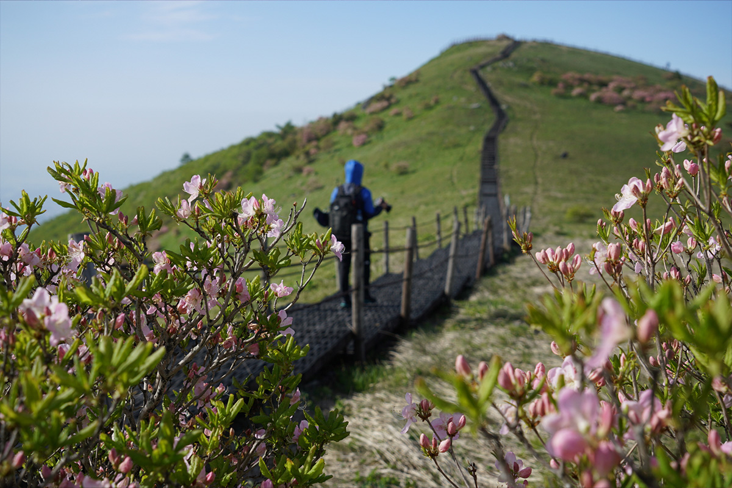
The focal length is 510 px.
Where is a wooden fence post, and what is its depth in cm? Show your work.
Pixel: (358, 290)
Opposite edges: (356, 224), (358, 360)
Size in pixels = √((358 - 356)² + (360 - 224)²) = 136 px
Actual size ≈ 128.4 cm
Distance from the camera = focal length · actual size / size in pixels = 510 · 128.4 / 136 = 481.5 cm
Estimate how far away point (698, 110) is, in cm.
164.3
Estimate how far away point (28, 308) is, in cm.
163.1
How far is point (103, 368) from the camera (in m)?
1.552
